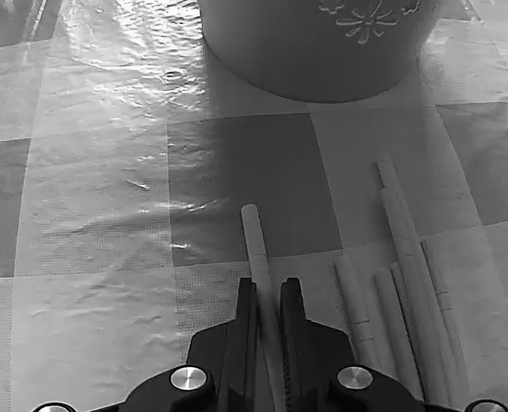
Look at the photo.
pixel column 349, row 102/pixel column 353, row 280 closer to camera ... Pixel column 353, row 280
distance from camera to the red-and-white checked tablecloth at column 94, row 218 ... 14.0 cm
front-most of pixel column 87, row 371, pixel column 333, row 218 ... Pixel column 87, row 371
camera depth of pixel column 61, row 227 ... 13.8 cm
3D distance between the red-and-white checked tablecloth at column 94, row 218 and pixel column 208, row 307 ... 4.9 cm
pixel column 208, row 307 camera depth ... 12.9 cm
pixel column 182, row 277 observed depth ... 13.3 cm
